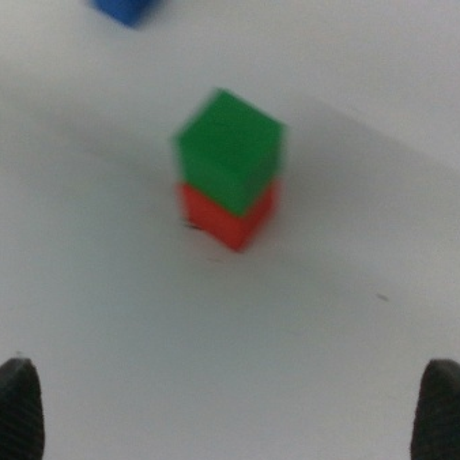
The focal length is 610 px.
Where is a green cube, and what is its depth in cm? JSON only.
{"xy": [227, 142], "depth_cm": 37.3}
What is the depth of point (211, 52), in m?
0.528
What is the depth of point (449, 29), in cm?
52.8
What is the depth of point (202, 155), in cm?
37.2
